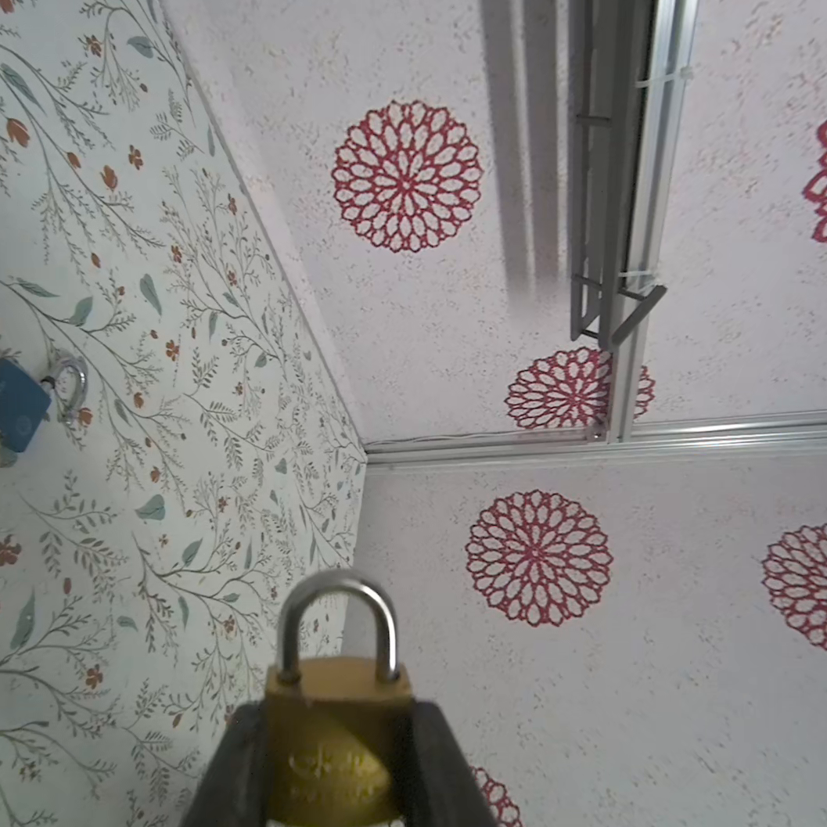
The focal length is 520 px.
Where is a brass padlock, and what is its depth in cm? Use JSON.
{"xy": [336, 702], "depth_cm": 8.2}
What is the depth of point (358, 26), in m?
0.497
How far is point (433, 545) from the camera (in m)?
0.860
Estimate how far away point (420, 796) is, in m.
0.070
